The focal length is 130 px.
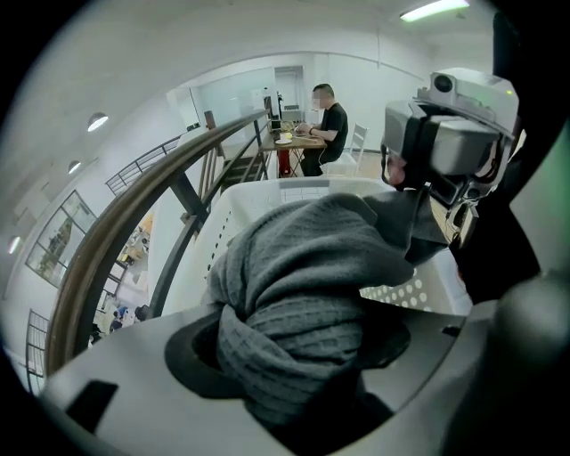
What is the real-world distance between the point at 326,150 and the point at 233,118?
4.22 m

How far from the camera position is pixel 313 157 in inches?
55.48

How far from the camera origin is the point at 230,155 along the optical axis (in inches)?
129.35

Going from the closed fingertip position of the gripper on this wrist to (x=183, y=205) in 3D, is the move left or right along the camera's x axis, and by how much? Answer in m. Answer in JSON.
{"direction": "left", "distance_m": 0.384}

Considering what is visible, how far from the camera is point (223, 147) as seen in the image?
3.38 m

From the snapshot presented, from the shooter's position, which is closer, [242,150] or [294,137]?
[242,150]

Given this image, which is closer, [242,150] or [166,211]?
[242,150]

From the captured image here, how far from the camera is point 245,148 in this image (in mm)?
969

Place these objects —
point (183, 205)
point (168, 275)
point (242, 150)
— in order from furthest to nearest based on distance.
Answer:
1. point (242, 150)
2. point (183, 205)
3. point (168, 275)

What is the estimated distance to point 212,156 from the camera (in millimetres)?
2628

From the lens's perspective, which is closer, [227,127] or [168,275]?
[168,275]

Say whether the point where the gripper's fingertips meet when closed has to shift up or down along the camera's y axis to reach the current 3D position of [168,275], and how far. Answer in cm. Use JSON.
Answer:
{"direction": "down", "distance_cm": 7.8}

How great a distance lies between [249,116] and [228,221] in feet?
4.38

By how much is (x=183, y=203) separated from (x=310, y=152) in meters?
1.49

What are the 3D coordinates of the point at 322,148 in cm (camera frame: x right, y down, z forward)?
(38.8, -91.1, 132.1)

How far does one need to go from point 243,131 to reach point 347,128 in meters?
3.70

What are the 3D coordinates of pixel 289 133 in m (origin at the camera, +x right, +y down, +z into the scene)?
(0.014, -0.975, 1.168)

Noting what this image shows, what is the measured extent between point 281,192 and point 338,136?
1438 millimetres

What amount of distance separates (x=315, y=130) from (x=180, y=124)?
408.6cm

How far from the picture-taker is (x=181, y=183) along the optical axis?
0.37 m

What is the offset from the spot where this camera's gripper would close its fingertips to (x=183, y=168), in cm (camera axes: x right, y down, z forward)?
(-35.1, -25.8, 24.4)

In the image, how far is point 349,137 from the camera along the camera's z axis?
2592mm

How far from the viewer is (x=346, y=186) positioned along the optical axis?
0.20 metres

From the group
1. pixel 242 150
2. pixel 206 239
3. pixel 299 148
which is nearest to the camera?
pixel 206 239

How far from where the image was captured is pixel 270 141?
1236mm

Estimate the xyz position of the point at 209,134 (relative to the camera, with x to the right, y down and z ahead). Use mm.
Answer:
(-357, -446, 489)

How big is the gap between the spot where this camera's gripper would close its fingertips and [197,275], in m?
0.12
